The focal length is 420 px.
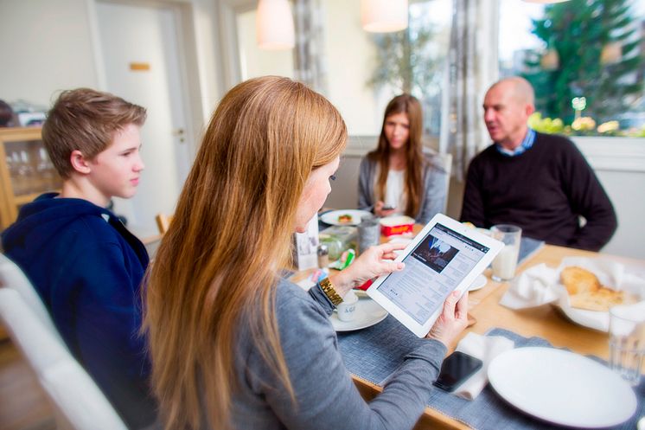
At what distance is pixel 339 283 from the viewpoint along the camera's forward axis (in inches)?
40.2

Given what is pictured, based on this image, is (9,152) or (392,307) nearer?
(392,307)

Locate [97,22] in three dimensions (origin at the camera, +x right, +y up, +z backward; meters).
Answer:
(-1.87, 1.59, -3.47)

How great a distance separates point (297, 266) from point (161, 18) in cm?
364

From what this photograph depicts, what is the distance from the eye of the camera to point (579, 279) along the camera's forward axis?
1.05 m

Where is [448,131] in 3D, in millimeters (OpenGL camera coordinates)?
(850, 561, -2828)

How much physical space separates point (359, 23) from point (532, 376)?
339 centimetres

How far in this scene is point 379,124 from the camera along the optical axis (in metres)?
3.56

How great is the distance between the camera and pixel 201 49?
409 centimetres

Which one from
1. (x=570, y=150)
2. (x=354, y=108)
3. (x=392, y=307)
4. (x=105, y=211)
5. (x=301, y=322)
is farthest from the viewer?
(x=354, y=108)

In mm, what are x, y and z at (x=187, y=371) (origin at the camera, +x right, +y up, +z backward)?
(-204, -235, -629)

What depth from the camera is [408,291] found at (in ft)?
2.98

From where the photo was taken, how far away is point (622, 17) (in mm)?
2277

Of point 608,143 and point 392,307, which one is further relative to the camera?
point 608,143

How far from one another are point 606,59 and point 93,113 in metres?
2.61

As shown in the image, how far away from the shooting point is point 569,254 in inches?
56.1

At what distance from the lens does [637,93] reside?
7.57 ft

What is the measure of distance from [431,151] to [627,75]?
3.74 ft

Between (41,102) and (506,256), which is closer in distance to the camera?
(506,256)

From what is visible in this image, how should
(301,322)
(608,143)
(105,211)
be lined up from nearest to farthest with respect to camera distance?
1. (301,322)
2. (105,211)
3. (608,143)

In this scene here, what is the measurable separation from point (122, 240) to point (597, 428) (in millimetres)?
1047

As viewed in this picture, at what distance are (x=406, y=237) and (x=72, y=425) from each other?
128 centimetres

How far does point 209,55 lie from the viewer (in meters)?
4.20
